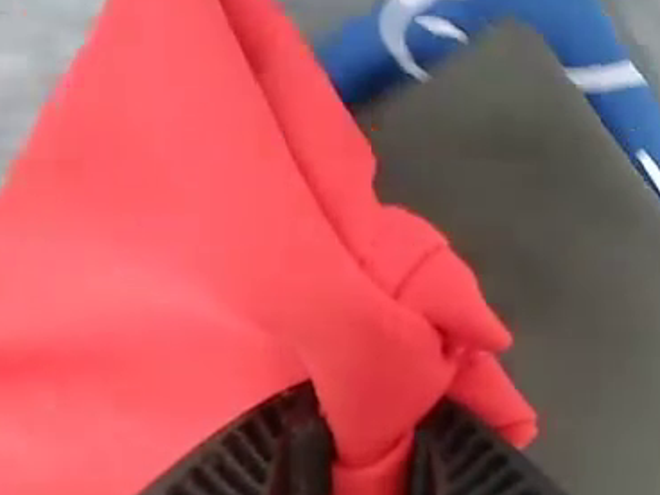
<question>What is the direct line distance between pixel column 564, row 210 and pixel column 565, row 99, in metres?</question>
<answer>About 0.027 m</answer>
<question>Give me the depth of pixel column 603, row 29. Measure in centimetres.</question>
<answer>About 20.5 cm</answer>
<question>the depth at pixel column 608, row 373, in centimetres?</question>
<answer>About 19.1 cm</answer>
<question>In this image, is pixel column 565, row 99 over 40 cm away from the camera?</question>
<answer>No</answer>
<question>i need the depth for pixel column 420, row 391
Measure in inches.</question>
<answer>About 4.9 in</answer>
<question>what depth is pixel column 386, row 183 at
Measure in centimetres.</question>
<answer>About 19.0 cm</answer>
